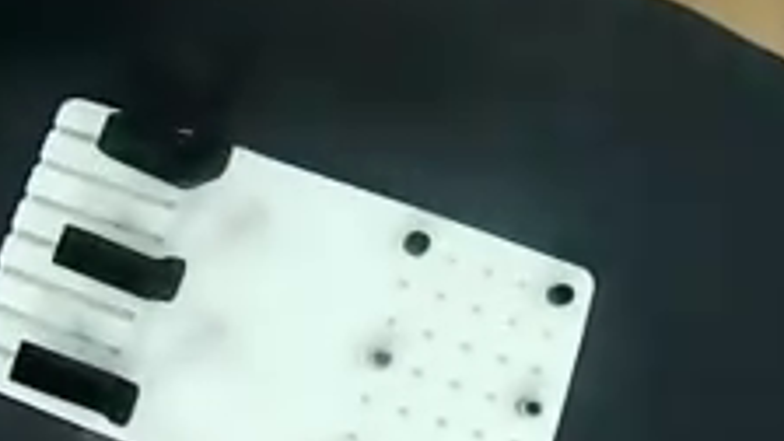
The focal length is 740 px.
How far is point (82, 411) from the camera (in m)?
0.352
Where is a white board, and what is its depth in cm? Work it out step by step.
Location: (358, 358)
Edges: (7, 236), (556, 426)
Apparent size = √((556 - 7)² + (426 - 236)²) = 581 px
Real size ≈ 29.7 cm
Depth = focal length × real size / apparent size = 740 × 29.7 / 581 = 37.8 cm
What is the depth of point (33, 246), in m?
0.362
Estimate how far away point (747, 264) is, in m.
0.376
